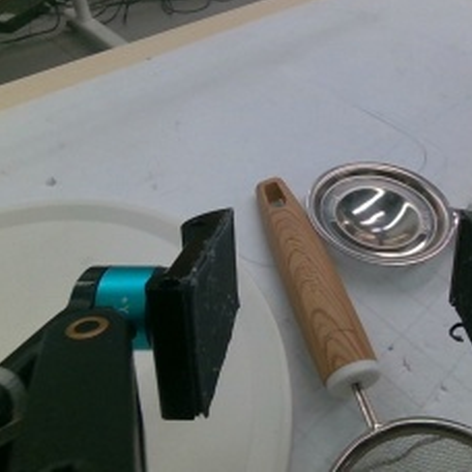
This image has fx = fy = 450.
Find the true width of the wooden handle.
2.2 centimeters
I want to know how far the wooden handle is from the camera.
18.4 centimeters
